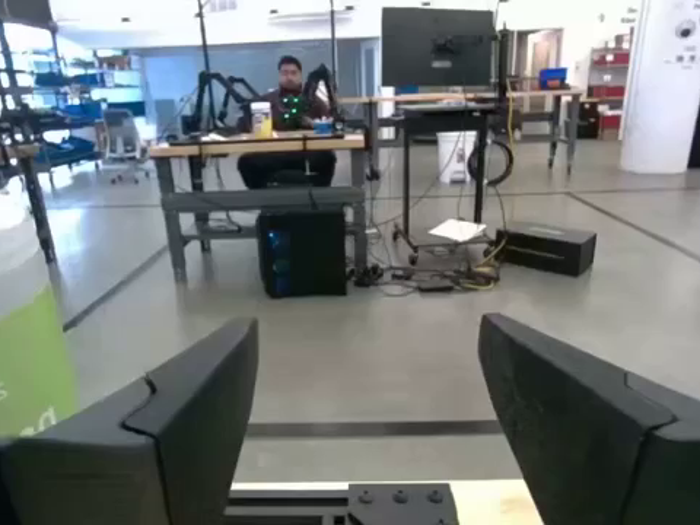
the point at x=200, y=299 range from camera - 2.3 m.
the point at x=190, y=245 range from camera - 3.0 m.
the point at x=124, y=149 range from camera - 4.9 m.
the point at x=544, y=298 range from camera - 2.1 m.
